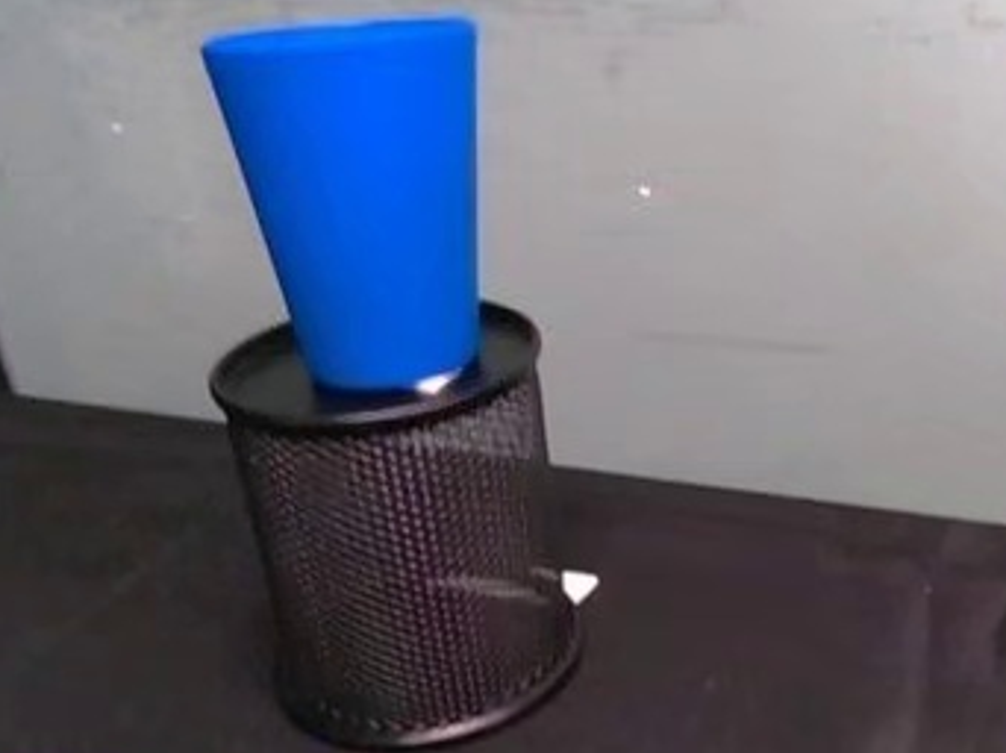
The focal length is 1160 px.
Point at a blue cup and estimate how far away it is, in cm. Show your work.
Location: (351, 119)
Edge pixels: (257, 212), (474, 200)
Size in pixels = sqrt((474 - 257)**2 + (212 - 200)**2) = 217 px
True size ~ 5.0 cm
Depth = focal length * true size / size in pixels = 1160 * 5.0 / 217 = 26.7 cm
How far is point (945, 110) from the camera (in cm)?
60.3
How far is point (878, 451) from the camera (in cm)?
70.9
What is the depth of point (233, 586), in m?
0.39
